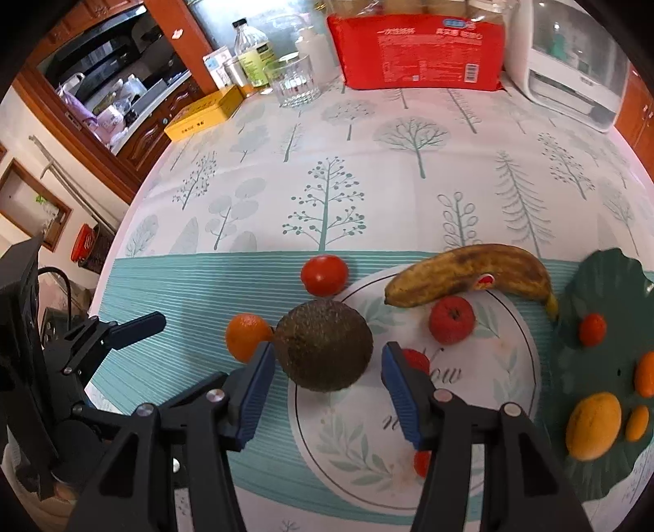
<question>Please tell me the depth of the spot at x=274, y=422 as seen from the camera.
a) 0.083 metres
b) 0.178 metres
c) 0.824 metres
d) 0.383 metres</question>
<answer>b)</answer>
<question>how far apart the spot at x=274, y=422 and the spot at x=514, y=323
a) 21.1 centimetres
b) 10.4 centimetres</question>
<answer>a)</answer>
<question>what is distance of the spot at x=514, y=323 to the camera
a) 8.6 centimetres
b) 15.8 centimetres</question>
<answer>b)</answer>
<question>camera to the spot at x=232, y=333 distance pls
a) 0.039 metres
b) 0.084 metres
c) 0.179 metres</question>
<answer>c)</answer>
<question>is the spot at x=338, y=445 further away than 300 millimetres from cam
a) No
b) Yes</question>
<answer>a)</answer>
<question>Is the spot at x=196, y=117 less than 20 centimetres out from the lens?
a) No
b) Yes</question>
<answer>a)</answer>
